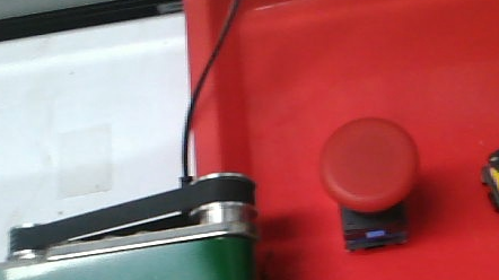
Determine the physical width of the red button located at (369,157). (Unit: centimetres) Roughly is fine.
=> Roughly 4cm
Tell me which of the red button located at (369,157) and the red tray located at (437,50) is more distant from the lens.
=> The red tray
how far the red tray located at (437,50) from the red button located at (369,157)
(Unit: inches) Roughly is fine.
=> Roughly 5in
